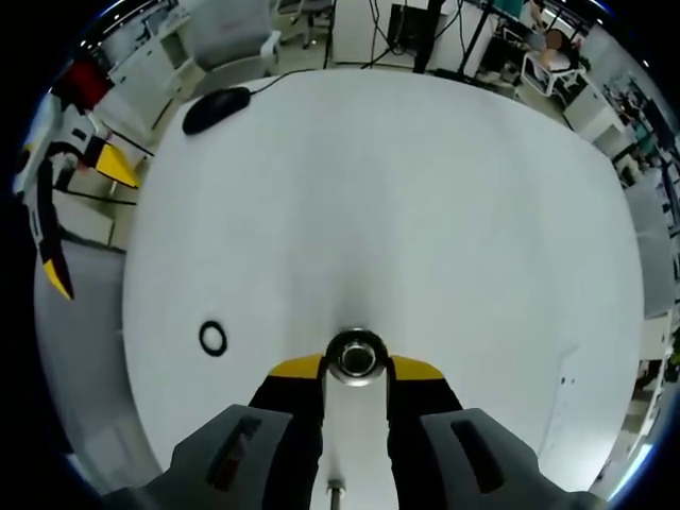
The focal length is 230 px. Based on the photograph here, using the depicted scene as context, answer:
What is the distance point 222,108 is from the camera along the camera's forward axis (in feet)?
0.710

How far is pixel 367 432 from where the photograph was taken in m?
0.157

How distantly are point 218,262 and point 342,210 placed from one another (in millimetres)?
127

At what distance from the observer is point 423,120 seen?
23.0 cm

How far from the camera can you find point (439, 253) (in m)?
0.193

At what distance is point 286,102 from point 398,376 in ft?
1.025

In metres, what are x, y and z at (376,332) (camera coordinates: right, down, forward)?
(0.023, 0.059, 0.178)

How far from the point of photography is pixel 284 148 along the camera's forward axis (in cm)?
21.6

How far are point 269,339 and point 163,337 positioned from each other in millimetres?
132

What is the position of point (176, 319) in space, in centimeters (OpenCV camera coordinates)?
(-17.5, 6.0, 17.5)

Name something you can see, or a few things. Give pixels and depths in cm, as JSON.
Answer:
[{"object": "black mouse", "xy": [215, 108], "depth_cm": 21.1}, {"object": "large washer", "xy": [356, 356], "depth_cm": 12.0}]

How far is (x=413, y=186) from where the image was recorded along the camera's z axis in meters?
0.207

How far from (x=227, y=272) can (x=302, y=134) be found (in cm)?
16.6

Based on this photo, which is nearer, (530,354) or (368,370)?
(368,370)

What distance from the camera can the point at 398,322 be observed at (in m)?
0.180

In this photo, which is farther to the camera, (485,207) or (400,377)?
(485,207)

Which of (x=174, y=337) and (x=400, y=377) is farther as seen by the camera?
(x=174, y=337)

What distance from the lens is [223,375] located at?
16.6 centimetres
